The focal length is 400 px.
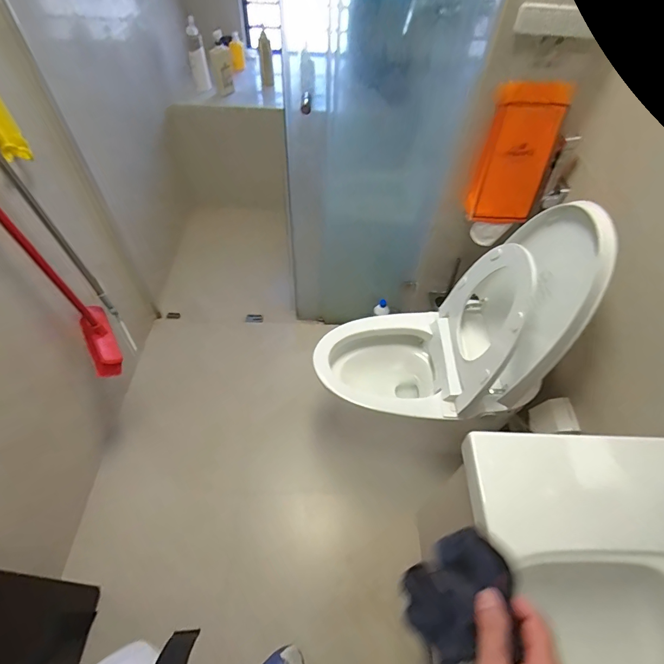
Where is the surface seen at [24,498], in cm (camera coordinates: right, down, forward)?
(-78.3, 42.5, 101.4)

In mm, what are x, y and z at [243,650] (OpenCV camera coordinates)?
(-272, 982, 1228)

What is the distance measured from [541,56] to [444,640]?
1152 millimetres

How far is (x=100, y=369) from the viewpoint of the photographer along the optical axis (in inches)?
45.75

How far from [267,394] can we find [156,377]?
47.6 centimetres

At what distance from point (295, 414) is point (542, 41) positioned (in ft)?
4.469

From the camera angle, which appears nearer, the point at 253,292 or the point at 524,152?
the point at 524,152

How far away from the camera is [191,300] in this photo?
73.08 inches

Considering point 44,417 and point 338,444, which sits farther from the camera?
point 338,444

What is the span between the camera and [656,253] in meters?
0.826

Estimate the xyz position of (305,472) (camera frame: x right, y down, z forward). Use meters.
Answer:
(-0.100, 0.533, 1.513)

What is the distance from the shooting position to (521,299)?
0.917 meters

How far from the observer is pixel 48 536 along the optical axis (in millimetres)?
1083

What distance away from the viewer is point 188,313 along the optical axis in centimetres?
184.7

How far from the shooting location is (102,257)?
1323 millimetres

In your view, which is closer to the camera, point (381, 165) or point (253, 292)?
point (381, 165)

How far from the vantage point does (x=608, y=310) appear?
0.911 metres

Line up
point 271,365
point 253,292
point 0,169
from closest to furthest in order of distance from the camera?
1. point 0,169
2. point 271,365
3. point 253,292

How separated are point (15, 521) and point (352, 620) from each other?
971 mm

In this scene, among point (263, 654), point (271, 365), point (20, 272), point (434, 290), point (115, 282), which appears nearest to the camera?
point (20, 272)

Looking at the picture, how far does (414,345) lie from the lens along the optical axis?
1376 mm

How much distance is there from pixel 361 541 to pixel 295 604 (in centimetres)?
28.2

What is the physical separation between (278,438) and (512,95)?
1.338m
